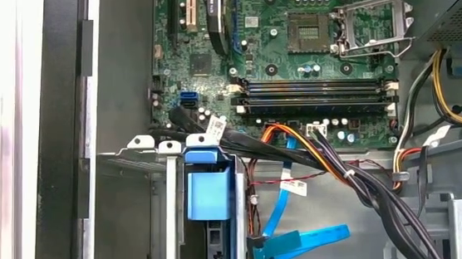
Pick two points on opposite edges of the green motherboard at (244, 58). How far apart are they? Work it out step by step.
Real size ≈ 24.0 cm
Endpoints: (154, 58), (392, 58)
Size in pixels = 392 - 154 = 238 px
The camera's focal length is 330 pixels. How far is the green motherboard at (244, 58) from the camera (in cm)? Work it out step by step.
Distance = focal length × real size / size in pixels = 330 × 24.0 / 238 = 33.3 cm
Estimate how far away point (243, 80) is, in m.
0.32
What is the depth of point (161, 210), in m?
0.34
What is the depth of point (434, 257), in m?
0.21
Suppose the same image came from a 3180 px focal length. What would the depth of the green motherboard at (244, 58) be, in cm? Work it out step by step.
Distance = focal length × real size / size in pixels = 3180 × 24.0 / 238 = 320.7 cm
